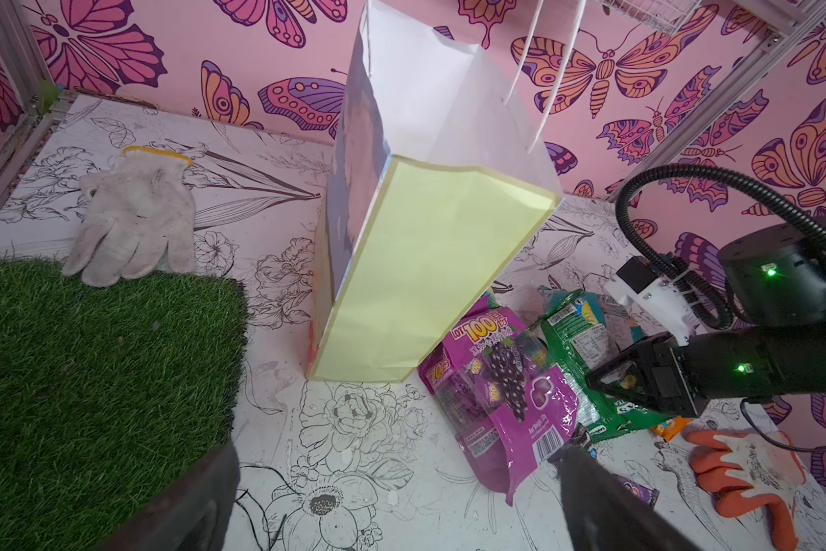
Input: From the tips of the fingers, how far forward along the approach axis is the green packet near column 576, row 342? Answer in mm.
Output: about 267 mm
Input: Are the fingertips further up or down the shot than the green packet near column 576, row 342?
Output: down
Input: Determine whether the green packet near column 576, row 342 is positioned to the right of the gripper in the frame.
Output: yes
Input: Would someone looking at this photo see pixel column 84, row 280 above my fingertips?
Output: yes
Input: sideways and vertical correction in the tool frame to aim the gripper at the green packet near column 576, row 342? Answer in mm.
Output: 227 mm right / 161 mm down
